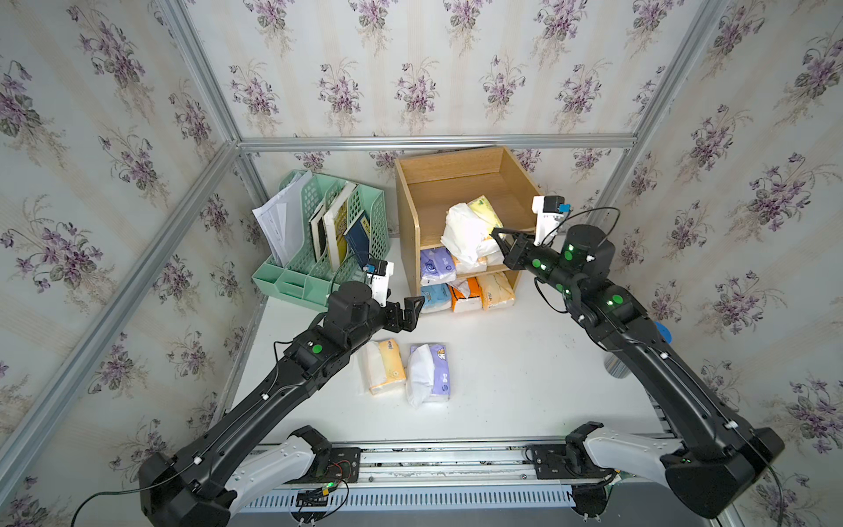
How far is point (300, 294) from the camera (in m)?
1.01
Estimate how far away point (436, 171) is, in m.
0.91
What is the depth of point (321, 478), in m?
0.72
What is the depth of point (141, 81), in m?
0.66
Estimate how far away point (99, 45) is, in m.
0.57
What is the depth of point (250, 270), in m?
1.01
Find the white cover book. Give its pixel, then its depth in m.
(318, 222), 0.974 m
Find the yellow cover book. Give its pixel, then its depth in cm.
(336, 218), 91.8 cm
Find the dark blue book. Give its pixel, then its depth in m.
(358, 235), 1.030 m
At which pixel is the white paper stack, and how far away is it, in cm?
(282, 219), 93.1 cm
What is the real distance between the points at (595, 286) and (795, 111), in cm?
52.6
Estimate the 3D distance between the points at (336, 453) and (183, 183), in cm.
75.2
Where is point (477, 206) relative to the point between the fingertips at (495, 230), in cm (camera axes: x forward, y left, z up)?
3.2, 3.1, 5.6
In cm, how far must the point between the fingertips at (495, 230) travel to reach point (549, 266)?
14.5
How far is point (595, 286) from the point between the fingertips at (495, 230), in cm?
22.6
